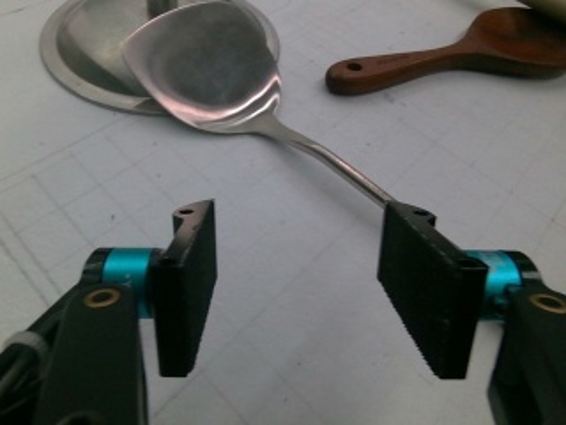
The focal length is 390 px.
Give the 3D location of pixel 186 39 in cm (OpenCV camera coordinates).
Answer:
(-5.5, -9.8, 21.4)

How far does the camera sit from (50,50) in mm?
217

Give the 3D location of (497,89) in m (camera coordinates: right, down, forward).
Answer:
(0.145, -0.084, 0.267)

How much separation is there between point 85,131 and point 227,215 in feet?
0.287

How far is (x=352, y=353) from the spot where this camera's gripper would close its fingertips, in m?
0.063

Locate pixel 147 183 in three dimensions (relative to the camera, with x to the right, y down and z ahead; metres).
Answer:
(-0.064, -0.014, 0.179)

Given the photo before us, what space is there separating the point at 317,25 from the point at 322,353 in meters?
0.232

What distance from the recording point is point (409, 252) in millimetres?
90

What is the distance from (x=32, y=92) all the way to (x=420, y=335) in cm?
22.2

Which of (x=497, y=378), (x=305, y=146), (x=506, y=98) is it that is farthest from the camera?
(x=506, y=98)

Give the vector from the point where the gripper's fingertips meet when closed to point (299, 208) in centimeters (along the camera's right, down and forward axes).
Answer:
(0.4, -0.9, 7.1)

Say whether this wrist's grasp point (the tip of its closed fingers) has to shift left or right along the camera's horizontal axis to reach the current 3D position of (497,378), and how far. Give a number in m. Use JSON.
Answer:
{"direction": "right", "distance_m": 0.037}

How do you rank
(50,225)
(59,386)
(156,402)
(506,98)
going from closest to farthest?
(59,386) → (156,402) → (50,225) → (506,98)

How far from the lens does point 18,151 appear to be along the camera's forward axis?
177mm

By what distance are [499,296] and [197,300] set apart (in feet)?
0.203

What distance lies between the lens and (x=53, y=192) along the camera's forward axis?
0.549ft

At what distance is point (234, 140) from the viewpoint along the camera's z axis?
0.203 m

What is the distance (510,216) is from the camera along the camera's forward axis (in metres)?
0.203

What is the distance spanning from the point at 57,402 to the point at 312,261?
0.130 meters

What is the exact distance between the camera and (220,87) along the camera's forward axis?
0.214 meters

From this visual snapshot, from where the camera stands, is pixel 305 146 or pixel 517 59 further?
pixel 517 59

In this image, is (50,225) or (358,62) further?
(358,62)

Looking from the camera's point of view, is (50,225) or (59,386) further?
(50,225)

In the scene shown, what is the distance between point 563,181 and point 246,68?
19.1 cm

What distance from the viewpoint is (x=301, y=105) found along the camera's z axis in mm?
228

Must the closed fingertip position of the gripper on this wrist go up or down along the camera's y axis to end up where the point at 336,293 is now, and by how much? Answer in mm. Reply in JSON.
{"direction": "down", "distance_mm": 26}

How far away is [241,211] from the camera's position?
0.178 metres
